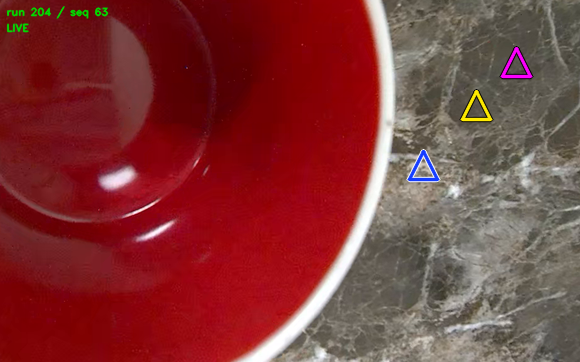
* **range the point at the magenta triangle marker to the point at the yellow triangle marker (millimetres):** 27
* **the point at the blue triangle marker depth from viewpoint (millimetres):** 226
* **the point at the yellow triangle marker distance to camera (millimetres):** 223
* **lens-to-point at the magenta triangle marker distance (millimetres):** 221
